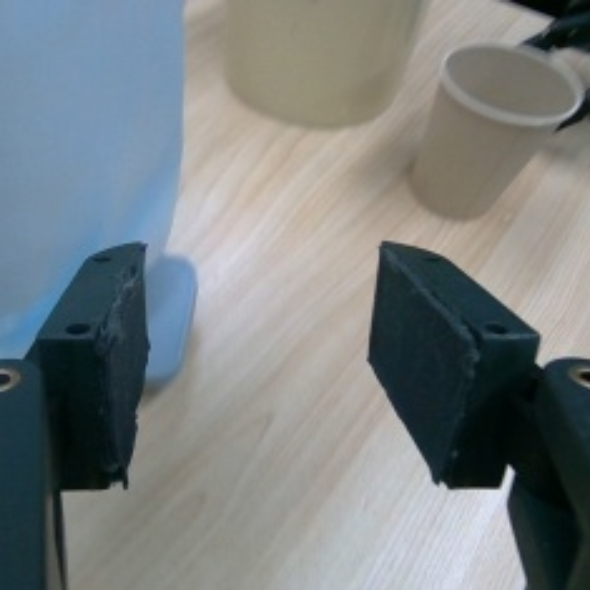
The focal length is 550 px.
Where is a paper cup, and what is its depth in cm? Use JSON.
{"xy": [510, 91], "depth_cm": 32.1}
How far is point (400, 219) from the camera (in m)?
0.34
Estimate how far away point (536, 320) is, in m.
0.30
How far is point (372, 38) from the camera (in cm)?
33.6
